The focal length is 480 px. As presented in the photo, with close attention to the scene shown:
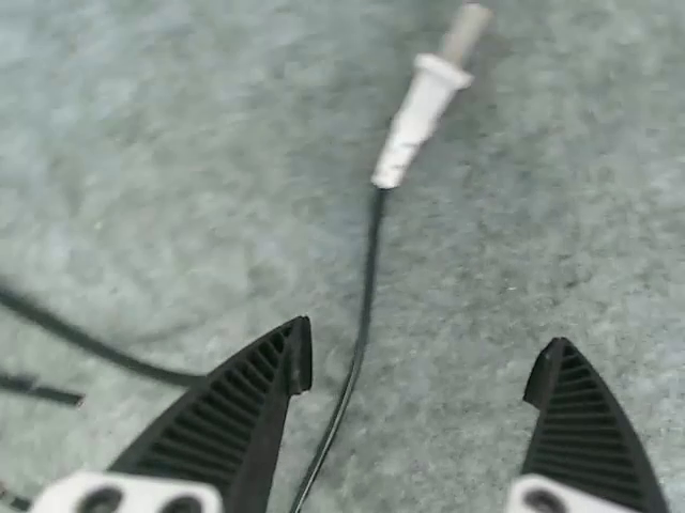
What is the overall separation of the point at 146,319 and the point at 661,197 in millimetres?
180

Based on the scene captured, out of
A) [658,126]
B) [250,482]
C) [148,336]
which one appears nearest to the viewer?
[250,482]

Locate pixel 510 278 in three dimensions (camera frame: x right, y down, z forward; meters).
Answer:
(0.053, 0.007, 0.163)

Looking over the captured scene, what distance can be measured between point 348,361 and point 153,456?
0.097m

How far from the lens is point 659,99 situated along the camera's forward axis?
151 millimetres

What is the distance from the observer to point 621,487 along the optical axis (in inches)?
3.08

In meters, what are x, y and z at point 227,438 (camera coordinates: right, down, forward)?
(-0.023, 0.033, 0.088)

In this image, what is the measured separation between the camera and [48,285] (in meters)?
0.176

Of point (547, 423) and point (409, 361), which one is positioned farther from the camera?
point (409, 361)

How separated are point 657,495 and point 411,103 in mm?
120

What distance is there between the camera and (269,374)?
0.356 feet

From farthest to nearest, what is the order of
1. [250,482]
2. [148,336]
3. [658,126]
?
[148,336] > [658,126] > [250,482]

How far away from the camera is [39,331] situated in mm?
178

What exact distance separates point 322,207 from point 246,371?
7.2 cm

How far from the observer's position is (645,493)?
0.076 metres

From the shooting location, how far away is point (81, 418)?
0.182 metres

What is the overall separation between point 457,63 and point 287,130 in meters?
0.059

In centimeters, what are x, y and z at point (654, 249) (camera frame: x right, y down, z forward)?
(9.9, -0.2, 15.9)

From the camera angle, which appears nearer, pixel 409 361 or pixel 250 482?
pixel 250 482

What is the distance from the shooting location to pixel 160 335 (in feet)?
0.574

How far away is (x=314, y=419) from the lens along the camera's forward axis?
176 millimetres

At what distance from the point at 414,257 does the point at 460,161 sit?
1.37 inches
